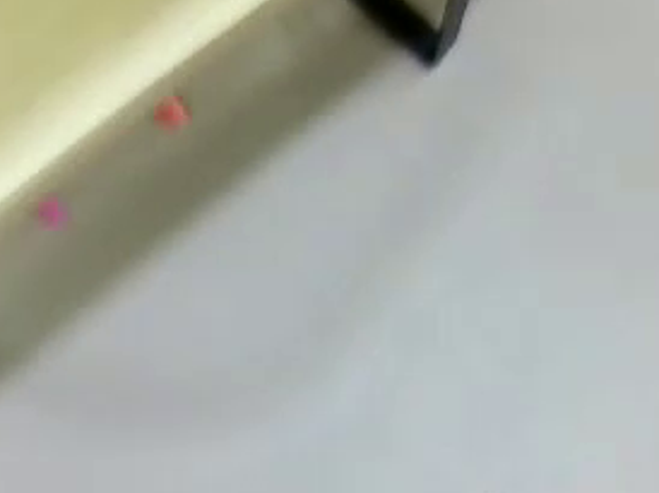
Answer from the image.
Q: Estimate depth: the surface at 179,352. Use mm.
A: approximately 415 mm
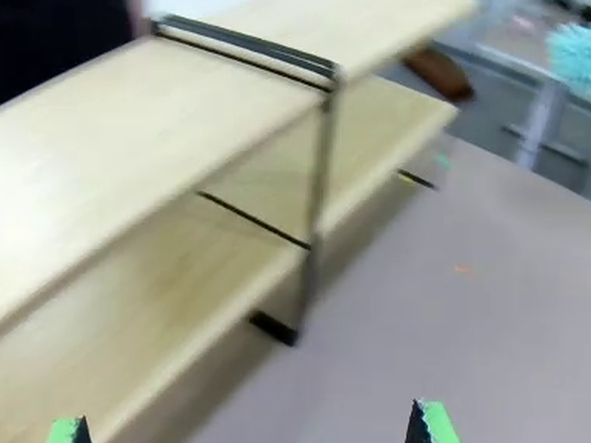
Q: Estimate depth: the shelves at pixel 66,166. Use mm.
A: approximately 346 mm
